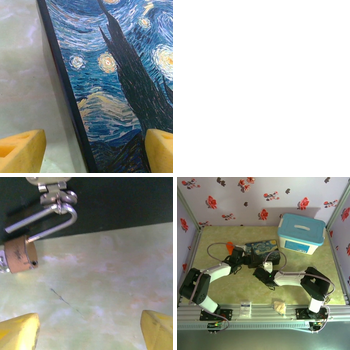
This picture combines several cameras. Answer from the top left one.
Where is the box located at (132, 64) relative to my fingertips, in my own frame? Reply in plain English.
Approximately 1.0 inches right, 1.1 inches up and 1.3 inches forward.
